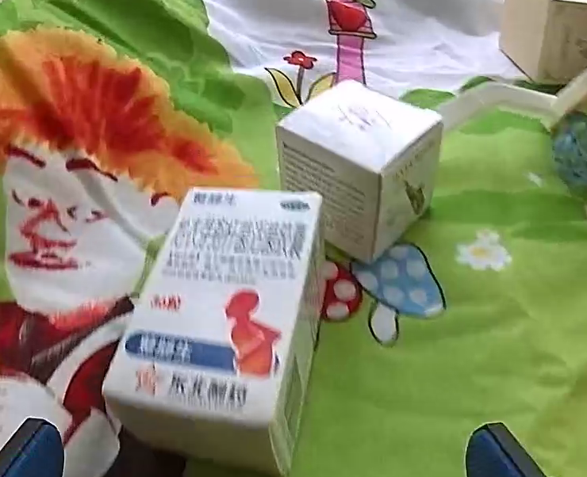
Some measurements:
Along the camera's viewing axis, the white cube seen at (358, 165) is 0.14 metres out.
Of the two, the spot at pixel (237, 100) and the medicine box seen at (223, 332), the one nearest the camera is the medicine box seen at (223, 332).
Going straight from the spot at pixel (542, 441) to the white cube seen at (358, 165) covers 0.10 metres.
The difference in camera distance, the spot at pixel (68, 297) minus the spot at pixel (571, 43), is -0.07 metres.
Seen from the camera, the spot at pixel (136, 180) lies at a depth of 0.18 metres.
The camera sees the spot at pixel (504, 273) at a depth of 0.16 metres.
